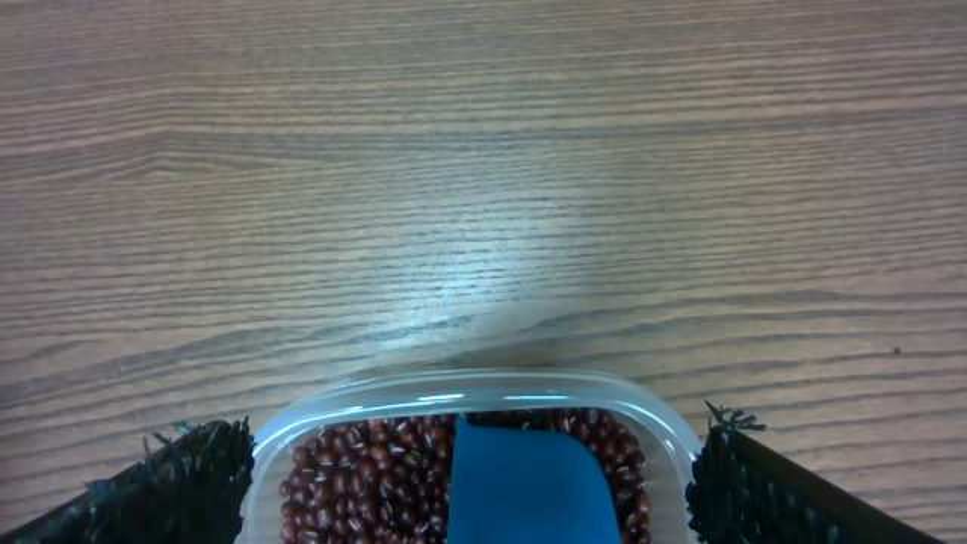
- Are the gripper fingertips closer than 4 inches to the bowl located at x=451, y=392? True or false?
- True.
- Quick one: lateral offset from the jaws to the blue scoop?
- 0.6 inches right.
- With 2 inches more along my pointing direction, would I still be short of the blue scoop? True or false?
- False.
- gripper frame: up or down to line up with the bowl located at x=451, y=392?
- Down.
